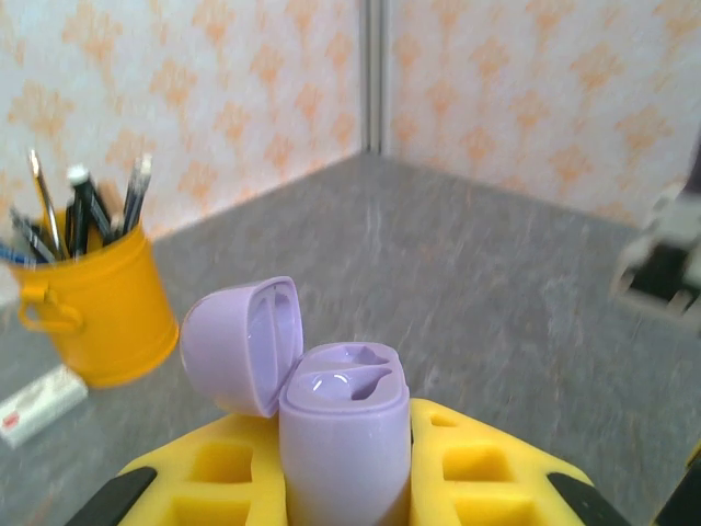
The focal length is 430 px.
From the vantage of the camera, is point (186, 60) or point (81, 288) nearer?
point (81, 288)

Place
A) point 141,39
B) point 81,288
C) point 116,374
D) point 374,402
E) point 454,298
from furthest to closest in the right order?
point 141,39 → point 454,298 → point 116,374 → point 81,288 → point 374,402

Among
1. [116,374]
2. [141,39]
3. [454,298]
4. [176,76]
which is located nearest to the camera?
[116,374]

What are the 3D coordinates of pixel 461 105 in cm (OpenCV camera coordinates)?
(17.9, -24.4, 66.1)

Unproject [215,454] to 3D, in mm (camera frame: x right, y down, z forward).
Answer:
(-21, 31, 69)

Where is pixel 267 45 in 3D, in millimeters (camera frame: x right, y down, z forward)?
(-105, -298, 583)

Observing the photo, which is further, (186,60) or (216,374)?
(186,60)

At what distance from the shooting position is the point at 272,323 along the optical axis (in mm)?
78

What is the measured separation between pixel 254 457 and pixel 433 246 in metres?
0.444

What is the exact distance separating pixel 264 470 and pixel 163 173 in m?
0.543

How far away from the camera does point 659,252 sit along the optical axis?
156mm

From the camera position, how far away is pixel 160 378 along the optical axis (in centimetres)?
34.2

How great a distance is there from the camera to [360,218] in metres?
0.550

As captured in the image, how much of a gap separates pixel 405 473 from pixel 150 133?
0.542 metres

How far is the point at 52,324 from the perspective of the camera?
296mm

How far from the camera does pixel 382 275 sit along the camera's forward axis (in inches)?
17.63

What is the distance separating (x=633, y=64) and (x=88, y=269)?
1.950ft

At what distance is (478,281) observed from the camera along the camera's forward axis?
1.421 ft

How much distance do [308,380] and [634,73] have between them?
1.964 ft

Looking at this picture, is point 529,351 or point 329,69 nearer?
point 529,351

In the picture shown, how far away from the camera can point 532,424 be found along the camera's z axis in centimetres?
29.6

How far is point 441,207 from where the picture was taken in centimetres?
56.6
